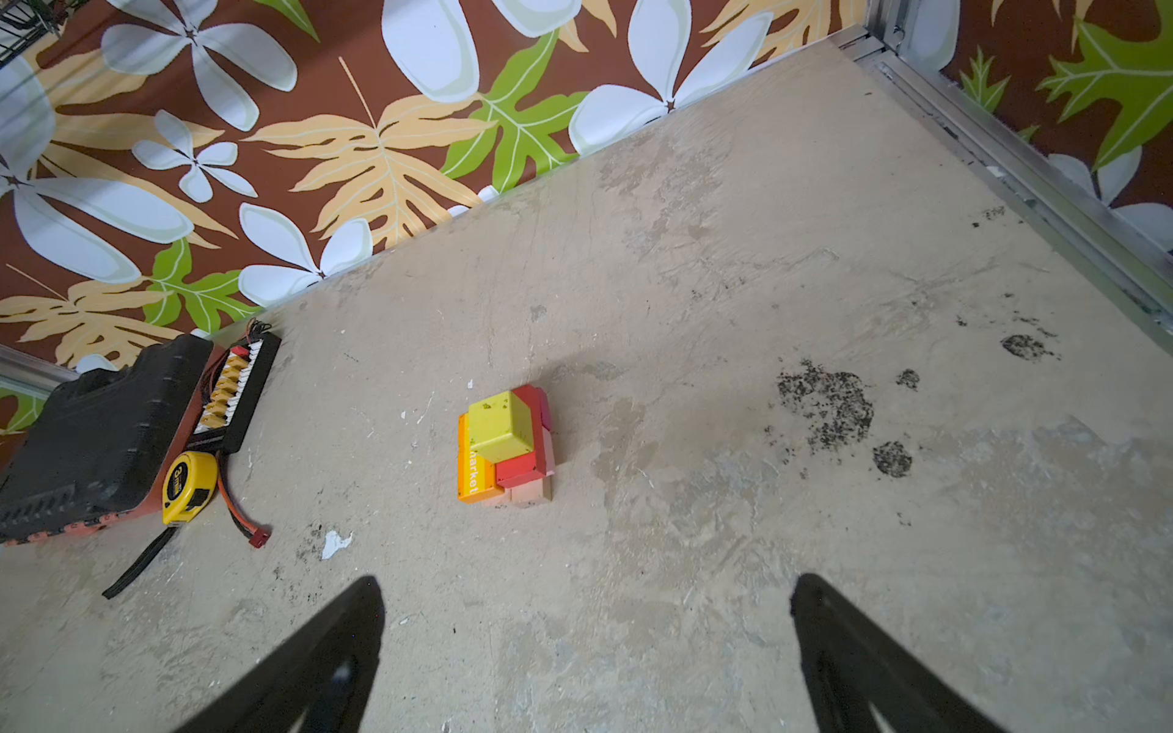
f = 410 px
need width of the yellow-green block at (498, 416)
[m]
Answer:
0.038
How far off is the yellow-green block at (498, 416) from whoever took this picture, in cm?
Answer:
24.7
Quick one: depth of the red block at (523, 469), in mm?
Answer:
259
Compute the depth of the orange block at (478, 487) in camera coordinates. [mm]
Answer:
265
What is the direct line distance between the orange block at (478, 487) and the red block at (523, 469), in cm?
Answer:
3.3
